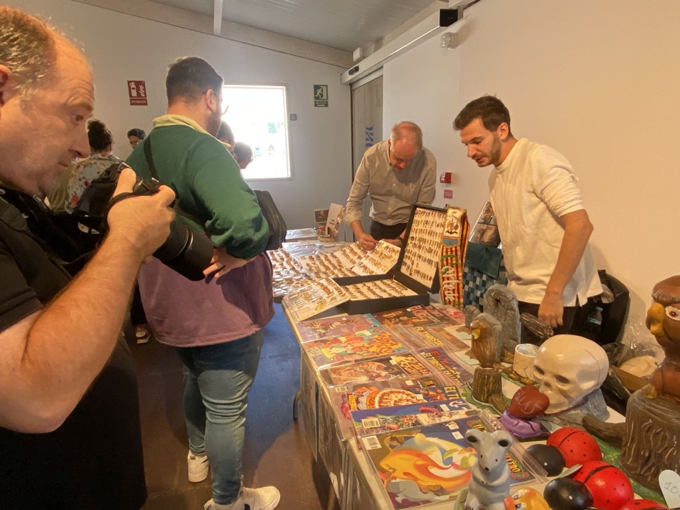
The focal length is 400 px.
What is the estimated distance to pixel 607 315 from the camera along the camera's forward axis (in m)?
1.75

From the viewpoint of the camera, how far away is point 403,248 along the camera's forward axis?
166 cm

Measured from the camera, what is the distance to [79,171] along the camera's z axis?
174 cm

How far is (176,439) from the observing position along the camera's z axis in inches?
77.2

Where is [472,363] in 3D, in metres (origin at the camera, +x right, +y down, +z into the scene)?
(0.35, 0.28, 1.05)

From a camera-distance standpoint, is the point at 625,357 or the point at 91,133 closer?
the point at 625,357

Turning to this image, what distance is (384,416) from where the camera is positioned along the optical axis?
0.82 meters

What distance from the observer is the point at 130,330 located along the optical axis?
3148 mm

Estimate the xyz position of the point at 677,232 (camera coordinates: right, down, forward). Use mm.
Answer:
(1318, -88, 1572)

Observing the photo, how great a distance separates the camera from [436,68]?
3139mm

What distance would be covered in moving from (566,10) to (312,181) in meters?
3.75

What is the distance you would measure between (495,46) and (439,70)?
2.15ft

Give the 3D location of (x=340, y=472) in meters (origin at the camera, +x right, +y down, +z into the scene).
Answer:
(0.00, 0.59, 1.09)

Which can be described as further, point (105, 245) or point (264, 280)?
point (264, 280)

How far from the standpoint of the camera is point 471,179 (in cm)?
287

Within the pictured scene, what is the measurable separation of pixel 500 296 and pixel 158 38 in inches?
195

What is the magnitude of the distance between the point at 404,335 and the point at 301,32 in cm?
447

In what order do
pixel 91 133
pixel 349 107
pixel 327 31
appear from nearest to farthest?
pixel 91 133
pixel 327 31
pixel 349 107

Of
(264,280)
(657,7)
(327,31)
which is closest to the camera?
(264,280)

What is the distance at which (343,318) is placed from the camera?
137 centimetres

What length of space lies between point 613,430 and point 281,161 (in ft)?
16.2

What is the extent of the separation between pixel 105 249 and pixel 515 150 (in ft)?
4.45

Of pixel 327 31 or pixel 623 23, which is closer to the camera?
pixel 623 23
